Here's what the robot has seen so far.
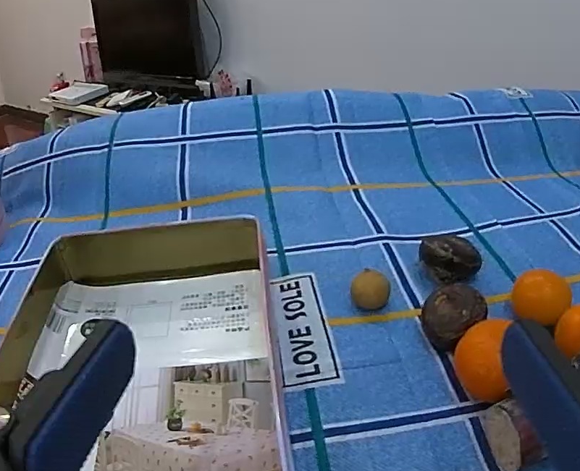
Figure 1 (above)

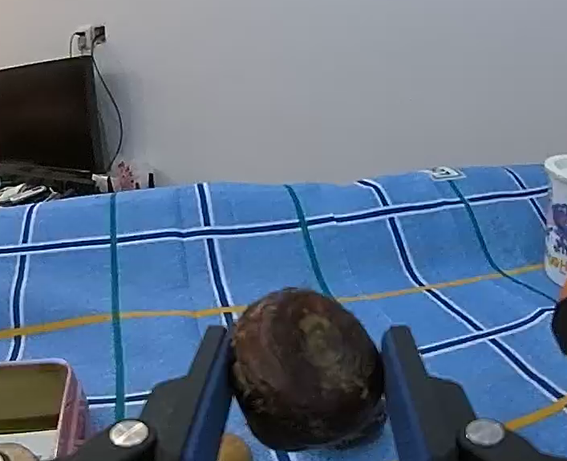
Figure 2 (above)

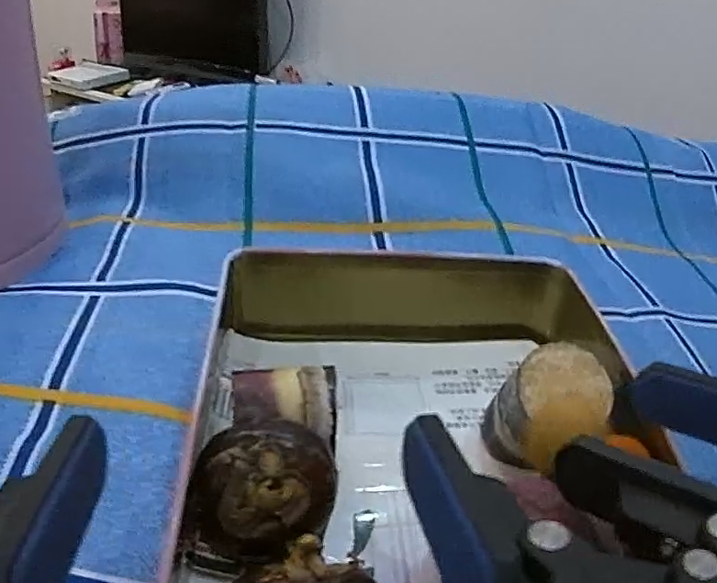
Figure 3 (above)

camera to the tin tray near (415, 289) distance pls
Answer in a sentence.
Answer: Relative to the camera, the tin tray near (415, 289) sits at a depth of 24.3 centimeters.
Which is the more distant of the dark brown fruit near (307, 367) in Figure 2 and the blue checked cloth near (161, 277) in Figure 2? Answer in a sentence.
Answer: Comparing how far the dark brown fruit near (307, 367) in Figure 2 and the blue checked cloth near (161, 277) in Figure 2 are from the camera, the farther is the blue checked cloth.
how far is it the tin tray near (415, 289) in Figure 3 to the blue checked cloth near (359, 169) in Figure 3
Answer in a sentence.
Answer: The distance separating the tin tray near (415, 289) in Figure 3 and the blue checked cloth near (359, 169) in Figure 3 is roughly 14.0 centimeters.
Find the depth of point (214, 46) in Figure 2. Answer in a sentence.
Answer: From where the picture was taken, point (214, 46) in Figure 2 is about 147.5 centimeters away.
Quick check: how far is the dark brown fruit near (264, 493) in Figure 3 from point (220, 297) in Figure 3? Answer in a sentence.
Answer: In the real scene, the dark brown fruit near (264, 493) in Figure 3 and point (220, 297) in Figure 3 are separated by 7.9 centimeters, point to point.
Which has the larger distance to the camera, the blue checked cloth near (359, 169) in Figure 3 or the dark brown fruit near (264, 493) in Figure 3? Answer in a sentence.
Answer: Comparing the dark brown fruit near (264, 493) in Figure 3 and the blue checked cloth near (359, 169) in Figure 3, the more distant object is the blue checked cloth.
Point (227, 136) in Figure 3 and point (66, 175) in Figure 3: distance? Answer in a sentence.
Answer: The estimated distance from point (66, 175) in Figure 3 to point (227, 136) in Figure 3 is 12.0 centimeters.
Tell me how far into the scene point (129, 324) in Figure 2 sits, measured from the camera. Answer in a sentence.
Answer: The distance between the lens and point (129, 324) in Figure 2 is 31.6 centimeters.
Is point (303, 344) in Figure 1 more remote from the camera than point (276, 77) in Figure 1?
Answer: Nope
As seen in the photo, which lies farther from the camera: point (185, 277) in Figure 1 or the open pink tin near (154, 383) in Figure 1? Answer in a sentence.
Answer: As for point (185, 277) in Figure 1 and the open pink tin near (154, 383) in Figure 1, the farther away is point (185, 277) in Figure 1.
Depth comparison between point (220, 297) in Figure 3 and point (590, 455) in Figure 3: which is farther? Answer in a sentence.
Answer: Between point (590, 455) in Figure 3 and point (220, 297) in Figure 3, the one that lies farther from the camera is point (220, 297) in Figure 3.
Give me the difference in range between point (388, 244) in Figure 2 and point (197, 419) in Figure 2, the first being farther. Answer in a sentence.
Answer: The front-to-back separation from point (197, 419) in Figure 2 back to point (388, 244) in Figure 2 is 31.3 centimeters.
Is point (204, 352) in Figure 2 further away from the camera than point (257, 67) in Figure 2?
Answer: Nope
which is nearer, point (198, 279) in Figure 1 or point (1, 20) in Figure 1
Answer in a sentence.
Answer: Out of point (198, 279) in Figure 1 and point (1, 20) in Figure 1, closest to the camera is point (198, 279) in Figure 1.
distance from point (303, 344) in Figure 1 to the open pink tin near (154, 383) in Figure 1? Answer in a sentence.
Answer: The vector from point (303, 344) in Figure 1 to the open pink tin near (154, 383) in Figure 1 has a length of 8.9 centimeters.
